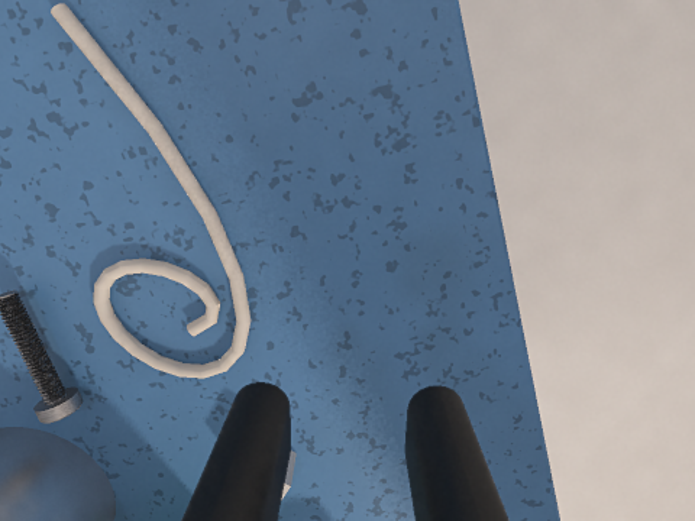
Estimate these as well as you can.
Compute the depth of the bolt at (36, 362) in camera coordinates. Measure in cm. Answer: 20.5
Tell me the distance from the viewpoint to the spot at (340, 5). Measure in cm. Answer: 17.4
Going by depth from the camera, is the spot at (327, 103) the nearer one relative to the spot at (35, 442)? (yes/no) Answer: yes
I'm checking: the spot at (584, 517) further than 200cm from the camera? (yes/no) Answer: no
